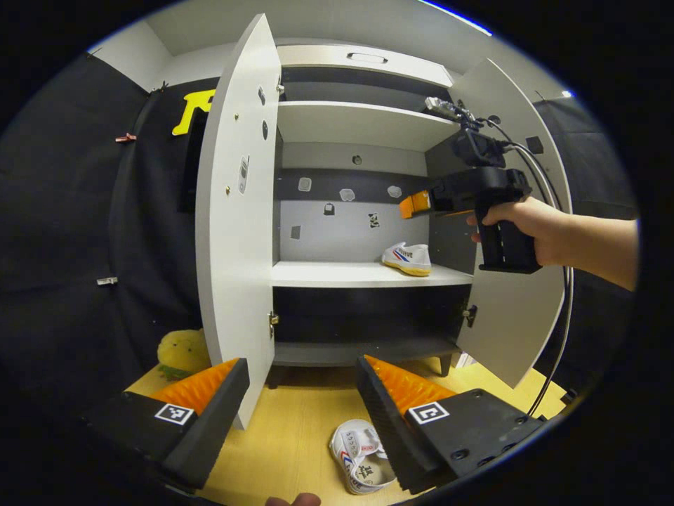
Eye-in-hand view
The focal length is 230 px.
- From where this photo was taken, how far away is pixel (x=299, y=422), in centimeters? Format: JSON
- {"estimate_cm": 34.2}
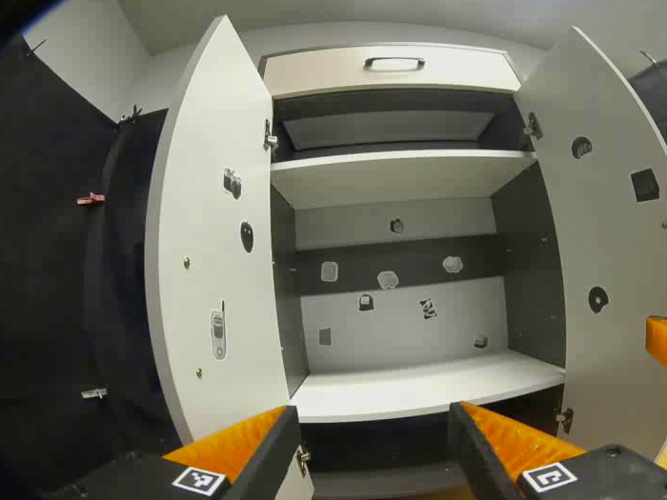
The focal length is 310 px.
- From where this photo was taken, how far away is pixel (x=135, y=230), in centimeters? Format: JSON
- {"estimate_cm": 86.8}
